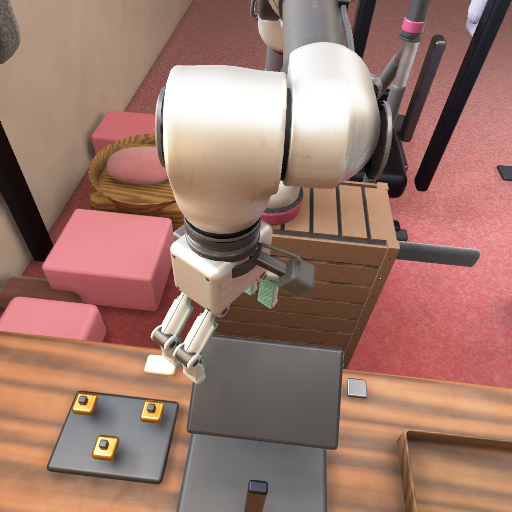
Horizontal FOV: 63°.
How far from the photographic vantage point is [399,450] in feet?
2.247

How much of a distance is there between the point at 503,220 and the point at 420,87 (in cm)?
92.9

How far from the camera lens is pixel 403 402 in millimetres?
755

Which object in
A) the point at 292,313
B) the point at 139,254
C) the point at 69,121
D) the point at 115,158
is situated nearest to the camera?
the point at 292,313

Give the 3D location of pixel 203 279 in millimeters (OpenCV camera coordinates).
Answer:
(-43, 19, 343)

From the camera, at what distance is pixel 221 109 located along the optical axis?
0.812 ft

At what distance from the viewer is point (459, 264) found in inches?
60.54

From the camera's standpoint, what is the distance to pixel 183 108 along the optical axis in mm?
248

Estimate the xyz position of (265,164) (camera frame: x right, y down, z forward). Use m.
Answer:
(0.006, -0.057, 0.260)

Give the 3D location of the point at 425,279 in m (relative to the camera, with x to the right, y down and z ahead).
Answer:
(0.844, 0.117, 2.094)

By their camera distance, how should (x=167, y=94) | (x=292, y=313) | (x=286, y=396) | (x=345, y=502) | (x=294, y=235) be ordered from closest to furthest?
1. (x=167, y=94)
2. (x=286, y=396)
3. (x=345, y=502)
4. (x=294, y=235)
5. (x=292, y=313)

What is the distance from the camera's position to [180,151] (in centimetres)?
25.6

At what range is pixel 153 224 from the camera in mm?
1908

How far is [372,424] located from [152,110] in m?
2.861

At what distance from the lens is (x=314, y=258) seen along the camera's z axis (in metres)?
1.065

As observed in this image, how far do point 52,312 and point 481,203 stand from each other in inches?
94.04

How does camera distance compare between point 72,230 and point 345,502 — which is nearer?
point 345,502

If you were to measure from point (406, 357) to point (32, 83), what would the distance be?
2.048 m

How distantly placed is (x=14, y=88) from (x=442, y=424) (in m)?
1.974

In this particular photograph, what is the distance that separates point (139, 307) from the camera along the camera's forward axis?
184.6 centimetres

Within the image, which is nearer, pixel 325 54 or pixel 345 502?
pixel 325 54

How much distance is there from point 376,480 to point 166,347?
1.547ft
